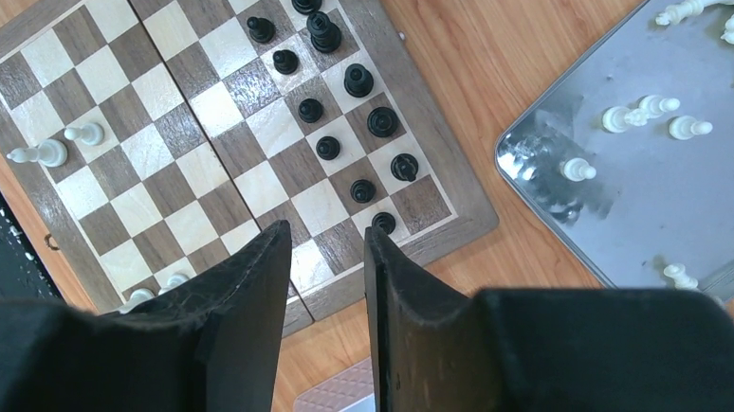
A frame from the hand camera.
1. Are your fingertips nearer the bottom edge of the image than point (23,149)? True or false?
true
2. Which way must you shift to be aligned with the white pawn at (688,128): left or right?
right
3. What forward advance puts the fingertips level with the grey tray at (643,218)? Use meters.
about 0.077 m
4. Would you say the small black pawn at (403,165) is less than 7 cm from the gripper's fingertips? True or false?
false
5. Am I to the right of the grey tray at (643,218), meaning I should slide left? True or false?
false
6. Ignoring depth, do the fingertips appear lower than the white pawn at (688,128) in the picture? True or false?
true
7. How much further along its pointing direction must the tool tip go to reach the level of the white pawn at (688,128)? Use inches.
about 4.4 in
